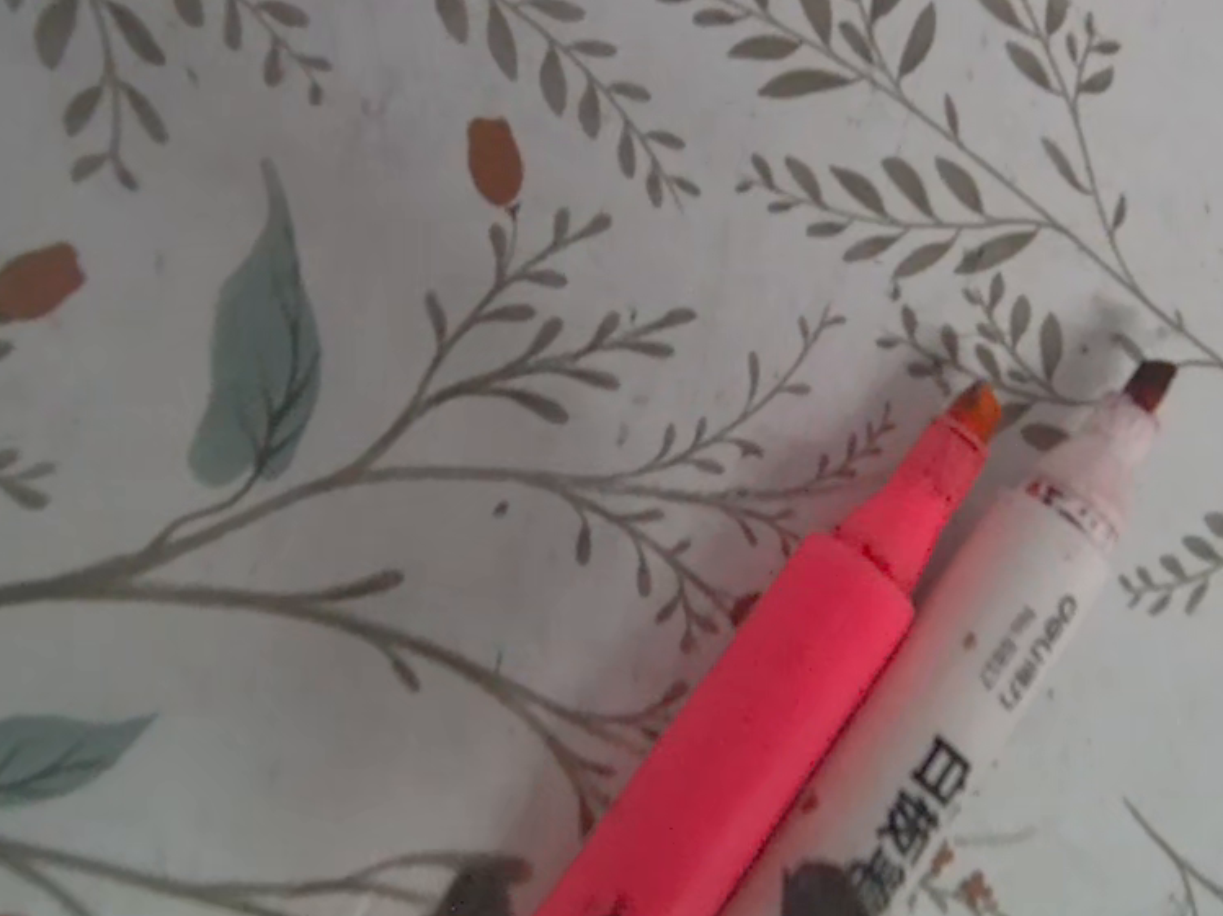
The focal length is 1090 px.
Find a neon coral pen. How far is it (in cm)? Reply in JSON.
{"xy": [649, 880], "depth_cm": 11.6}
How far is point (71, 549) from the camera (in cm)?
11.6
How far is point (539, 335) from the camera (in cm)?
12.9
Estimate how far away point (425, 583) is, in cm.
12.4
